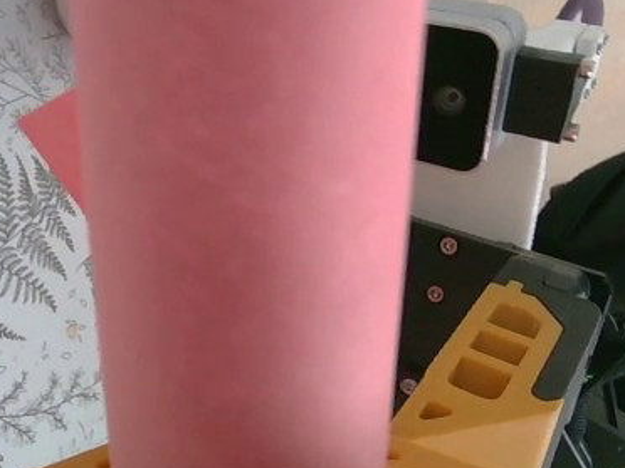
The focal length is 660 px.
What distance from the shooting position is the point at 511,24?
0.569 ft

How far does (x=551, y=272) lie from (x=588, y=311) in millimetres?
14

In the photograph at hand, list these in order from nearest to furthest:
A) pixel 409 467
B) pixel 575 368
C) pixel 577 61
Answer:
1. pixel 409 467
2. pixel 575 368
3. pixel 577 61

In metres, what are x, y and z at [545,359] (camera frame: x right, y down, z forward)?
(0.048, 0.026, 0.146)

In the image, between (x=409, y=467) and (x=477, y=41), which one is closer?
(x=409, y=467)

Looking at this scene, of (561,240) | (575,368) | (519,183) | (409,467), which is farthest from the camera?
(561,240)

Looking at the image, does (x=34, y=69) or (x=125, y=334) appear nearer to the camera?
(x=125, y=334)

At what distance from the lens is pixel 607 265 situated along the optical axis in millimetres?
245

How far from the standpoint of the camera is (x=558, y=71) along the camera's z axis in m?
0.171

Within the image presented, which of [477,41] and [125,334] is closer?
[125,334]

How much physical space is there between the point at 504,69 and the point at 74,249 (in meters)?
0.279

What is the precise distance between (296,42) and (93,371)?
0.379 meters

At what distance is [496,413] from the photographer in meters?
0.133

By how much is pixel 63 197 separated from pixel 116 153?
0.349 meters

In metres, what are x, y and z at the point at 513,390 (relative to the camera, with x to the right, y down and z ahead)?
(0.039, 0.031, 0.138)

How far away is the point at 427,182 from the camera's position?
0.204 meters

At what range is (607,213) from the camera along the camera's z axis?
0.247m

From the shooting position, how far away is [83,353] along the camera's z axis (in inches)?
14.81

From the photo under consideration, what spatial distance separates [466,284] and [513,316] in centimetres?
3.5

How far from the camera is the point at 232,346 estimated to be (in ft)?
0.148

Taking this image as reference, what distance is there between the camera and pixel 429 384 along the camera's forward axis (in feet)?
0.453

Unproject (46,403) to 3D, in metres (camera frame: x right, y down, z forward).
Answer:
(-0.143, 0.091, 0.343)

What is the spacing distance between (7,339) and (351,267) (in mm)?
319
